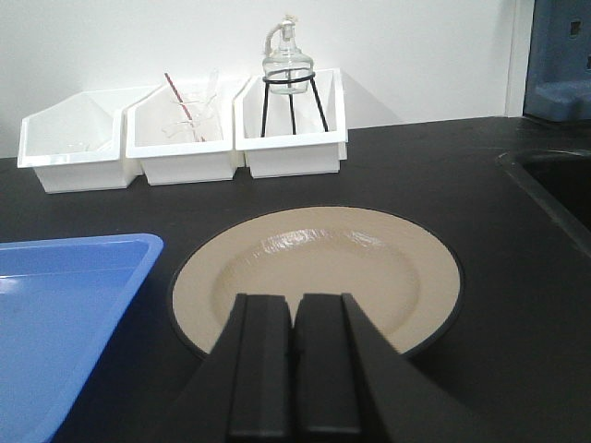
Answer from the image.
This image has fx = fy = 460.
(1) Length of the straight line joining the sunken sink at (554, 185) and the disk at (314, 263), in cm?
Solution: 34.5
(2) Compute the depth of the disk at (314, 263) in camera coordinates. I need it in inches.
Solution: 16.1
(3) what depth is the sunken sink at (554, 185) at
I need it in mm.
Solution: 562
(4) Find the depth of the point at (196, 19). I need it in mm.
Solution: 770
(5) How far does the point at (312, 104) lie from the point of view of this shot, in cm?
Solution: 76.8
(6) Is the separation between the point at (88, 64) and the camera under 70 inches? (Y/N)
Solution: Y
